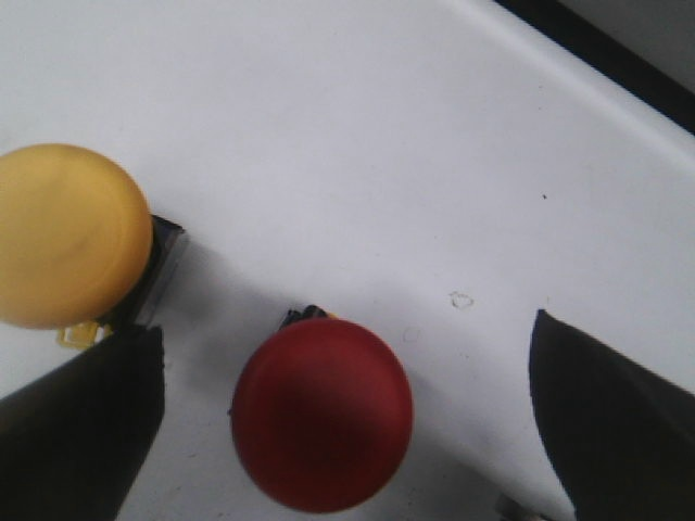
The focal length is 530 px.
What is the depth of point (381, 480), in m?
0.110
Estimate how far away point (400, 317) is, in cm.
19.2
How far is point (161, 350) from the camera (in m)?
0.101
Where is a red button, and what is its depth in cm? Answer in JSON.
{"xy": [321, 406], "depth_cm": 11.0}
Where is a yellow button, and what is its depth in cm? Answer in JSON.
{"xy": [76, 221], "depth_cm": 10.9}
